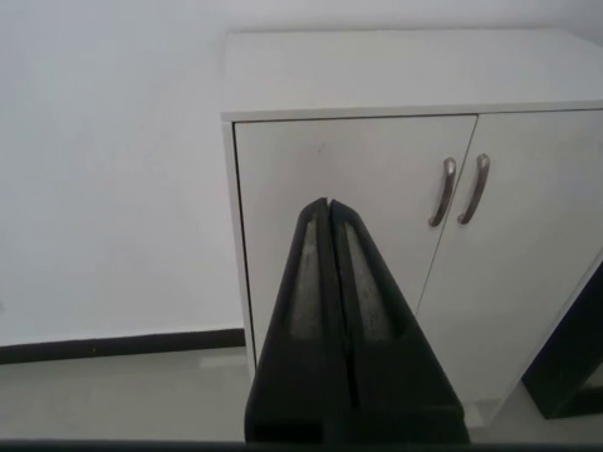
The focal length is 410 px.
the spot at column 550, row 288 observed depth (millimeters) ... 584
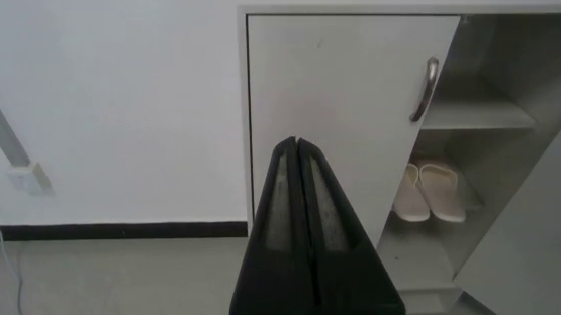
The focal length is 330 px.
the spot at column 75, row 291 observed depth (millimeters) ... 844
